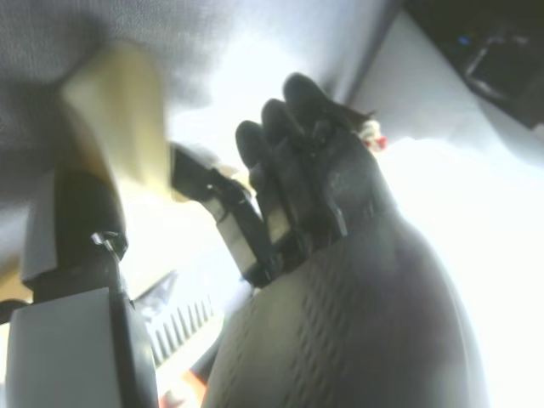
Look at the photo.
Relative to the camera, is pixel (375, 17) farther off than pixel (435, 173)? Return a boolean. False
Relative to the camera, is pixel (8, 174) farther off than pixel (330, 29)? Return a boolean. False
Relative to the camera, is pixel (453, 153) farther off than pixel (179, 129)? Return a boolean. True
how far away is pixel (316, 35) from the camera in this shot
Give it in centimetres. 20.4
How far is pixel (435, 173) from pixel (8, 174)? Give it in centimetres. 39.8
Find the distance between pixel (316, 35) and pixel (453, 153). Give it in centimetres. 22.9
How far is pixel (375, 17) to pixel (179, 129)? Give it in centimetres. 23.2
